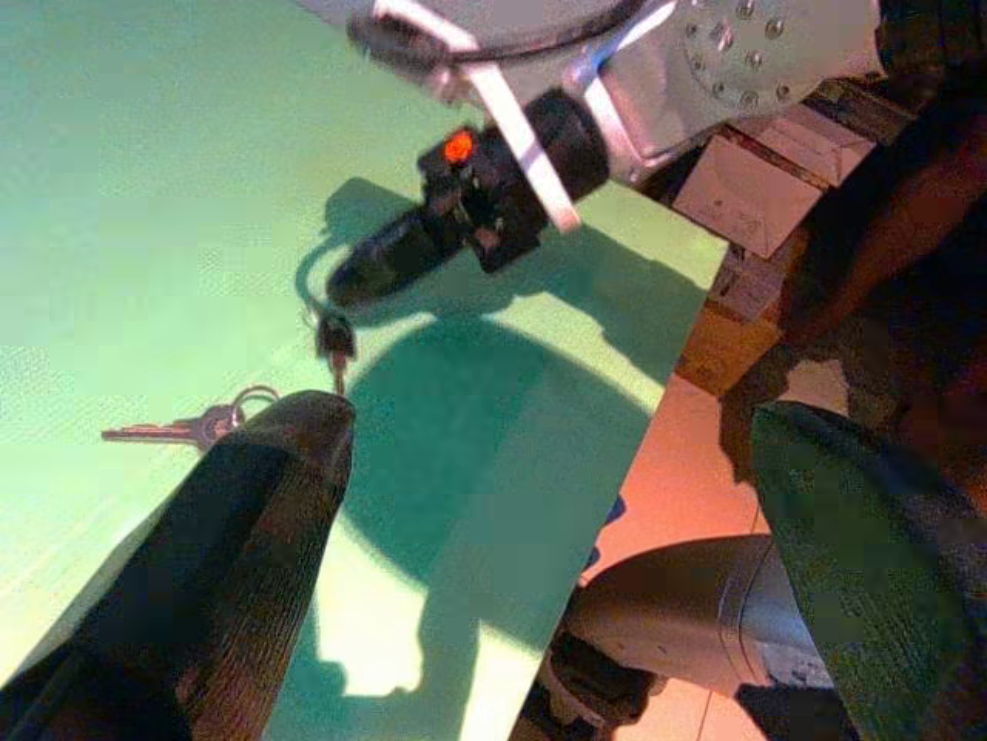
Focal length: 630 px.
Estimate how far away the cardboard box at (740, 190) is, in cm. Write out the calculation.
Actual size ≈ 16.6 cm
Opposite edges: (696, 165), (799, 223)
Apparent size = √((799 − 696)² + (223 − 165)²) = 118 px
Depth = focal length × actual size ÷ apparent size = 630 × 16.6 ÷ 118 = 88.6 cm
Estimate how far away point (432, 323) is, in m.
0.32
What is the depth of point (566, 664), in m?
0.52
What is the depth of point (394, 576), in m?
0.24
